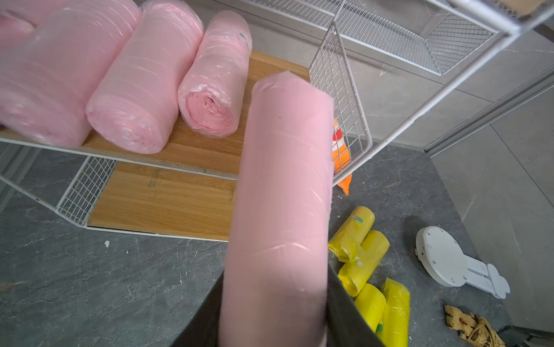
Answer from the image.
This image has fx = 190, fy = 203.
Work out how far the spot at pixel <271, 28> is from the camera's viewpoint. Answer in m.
0.42 m
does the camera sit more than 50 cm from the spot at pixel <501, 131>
Yep
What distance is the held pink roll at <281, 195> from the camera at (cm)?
7 cm
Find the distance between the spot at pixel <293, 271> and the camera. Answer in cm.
7 cm
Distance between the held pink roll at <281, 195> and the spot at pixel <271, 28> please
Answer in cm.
45 cm
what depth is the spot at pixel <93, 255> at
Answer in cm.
31 cm
